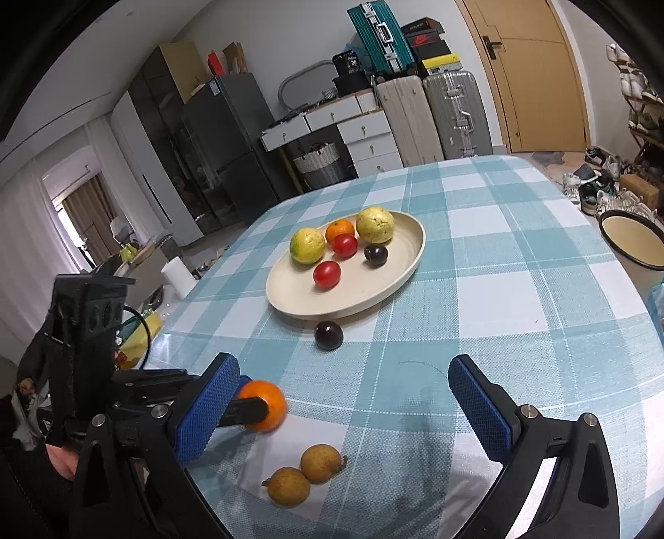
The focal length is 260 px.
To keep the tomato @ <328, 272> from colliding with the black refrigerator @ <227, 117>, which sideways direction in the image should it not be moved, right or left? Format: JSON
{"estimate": "left"}
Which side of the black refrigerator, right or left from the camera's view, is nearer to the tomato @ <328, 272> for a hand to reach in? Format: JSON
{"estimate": "right"}
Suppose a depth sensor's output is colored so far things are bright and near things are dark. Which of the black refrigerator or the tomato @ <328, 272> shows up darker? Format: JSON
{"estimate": "the tomato"}
